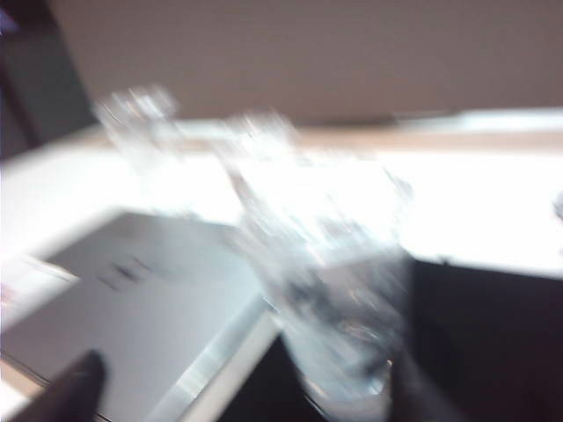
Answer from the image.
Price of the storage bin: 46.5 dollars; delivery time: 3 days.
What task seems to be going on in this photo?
Reaching for a clear object

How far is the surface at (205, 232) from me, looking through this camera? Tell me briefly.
Close to 0.447 m.

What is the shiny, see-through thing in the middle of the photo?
It is a clear, shiny object that looks like plastic or glass, but it is too blurry to name for certain.

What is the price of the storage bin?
46.5 dollars

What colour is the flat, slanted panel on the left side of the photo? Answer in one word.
Grey

